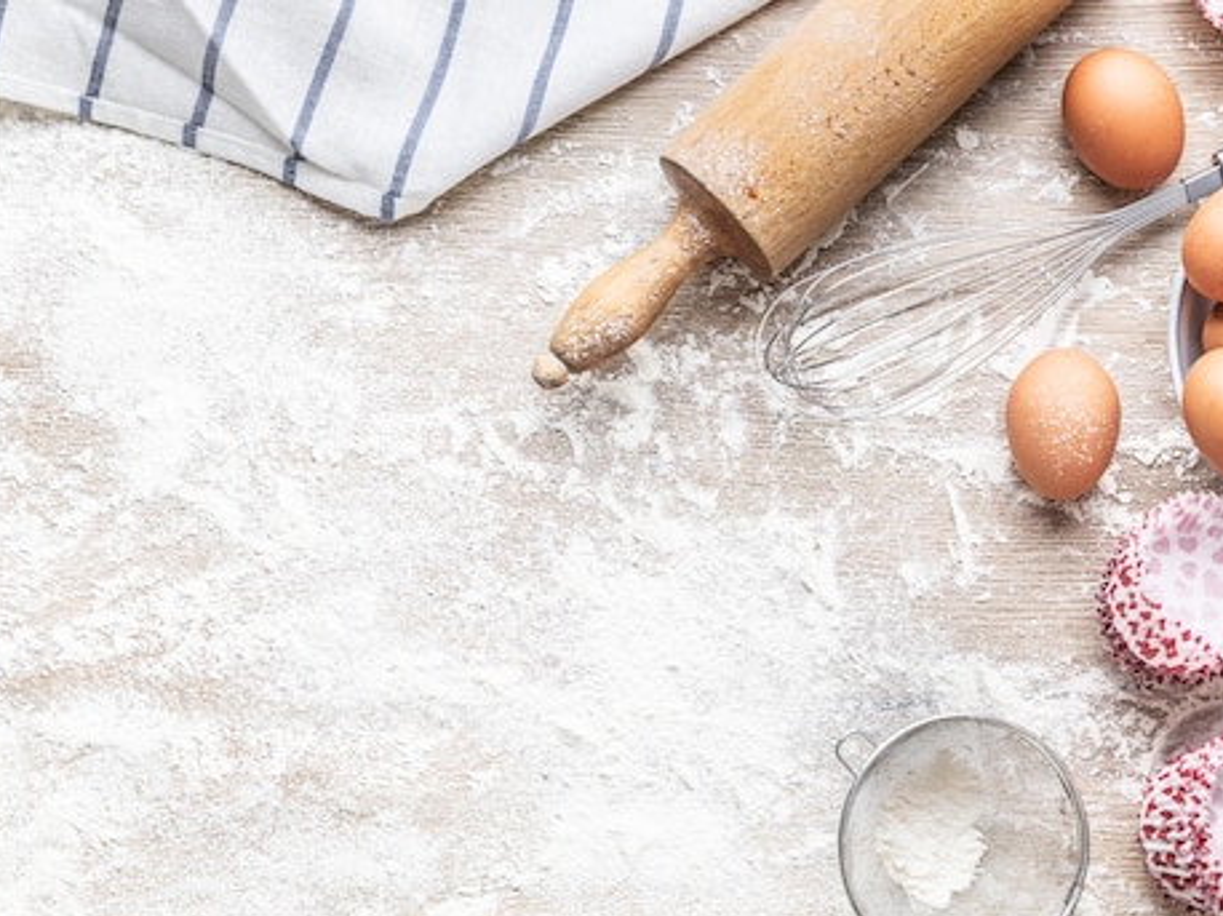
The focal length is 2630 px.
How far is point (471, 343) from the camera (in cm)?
102.4
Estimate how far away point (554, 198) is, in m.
1.025
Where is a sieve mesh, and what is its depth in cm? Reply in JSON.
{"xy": [965, 845], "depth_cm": 98.9}
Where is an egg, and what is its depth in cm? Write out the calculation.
Location: (1061, 423)
Edges: (1058, 498), (1064, 348)
Size in the image = √((1064 - 1058)² + (498 - 348)²) = 150 px
Real size ≈ 5.5 cm
Distance = focal length · real size / size in the image = 2630 · 5.5 / 150 = 96.4 cm
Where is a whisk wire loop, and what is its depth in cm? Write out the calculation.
Location: (933, 308)
Edges: (773, 372), (1184, 201)
Size in the image = √((1184 - 773)² + (372 - 201)²) = 445 px
Real size ≈ 17.2 cm
Distance = focal length · real size / size in the image = 2630 · 17.2 / 445 = 101.7 cm
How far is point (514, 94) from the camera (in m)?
1.010
